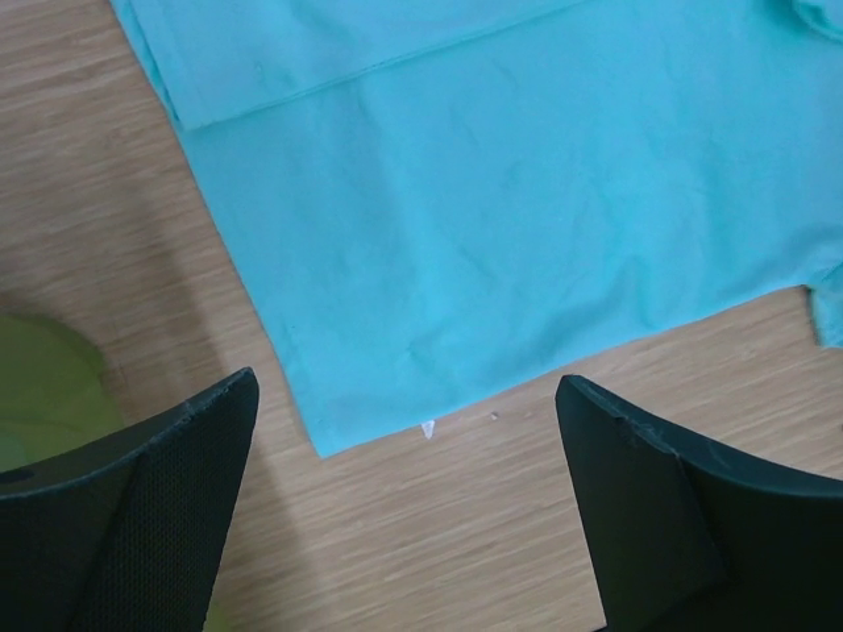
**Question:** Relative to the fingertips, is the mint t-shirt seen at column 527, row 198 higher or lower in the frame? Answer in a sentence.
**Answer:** In the frame, the mint t-shirt seen at column 527, row 198 appears higher than the fingertips.

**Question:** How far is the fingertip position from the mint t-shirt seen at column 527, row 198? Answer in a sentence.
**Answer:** Right now, the mint t-shirt seen at column 527, row 198 is 212 mm from the gripper tips.

